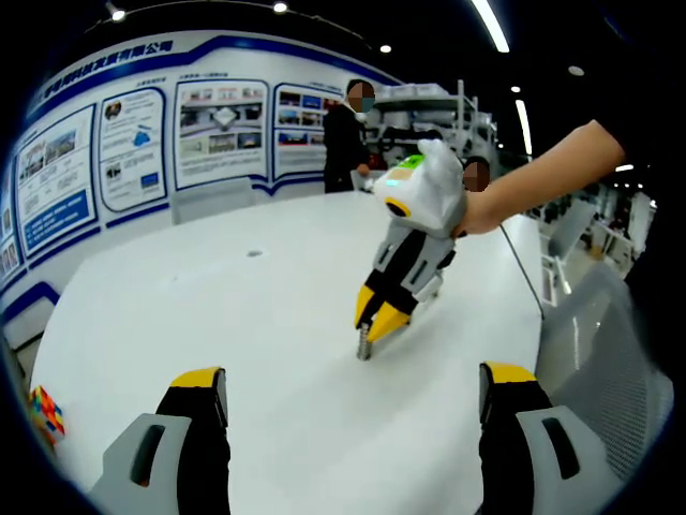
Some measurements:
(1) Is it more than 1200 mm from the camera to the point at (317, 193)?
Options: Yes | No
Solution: Yes
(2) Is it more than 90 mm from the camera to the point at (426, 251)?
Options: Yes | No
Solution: Yes
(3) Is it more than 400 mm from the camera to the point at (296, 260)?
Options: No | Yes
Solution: Yes
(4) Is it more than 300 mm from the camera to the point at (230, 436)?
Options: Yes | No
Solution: No
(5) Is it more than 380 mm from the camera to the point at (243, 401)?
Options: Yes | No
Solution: No
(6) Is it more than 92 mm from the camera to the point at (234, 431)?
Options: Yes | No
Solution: Yes
